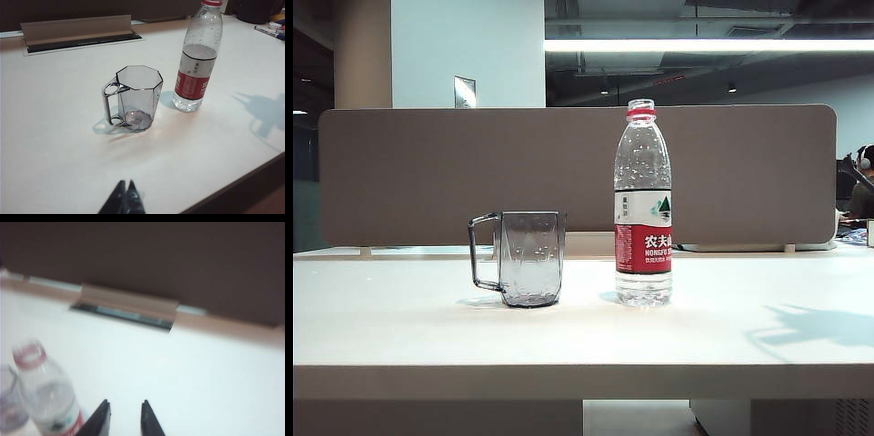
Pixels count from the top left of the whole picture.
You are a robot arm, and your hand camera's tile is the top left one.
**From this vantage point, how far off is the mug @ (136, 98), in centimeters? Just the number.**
33.0

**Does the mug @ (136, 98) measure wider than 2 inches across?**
Yes

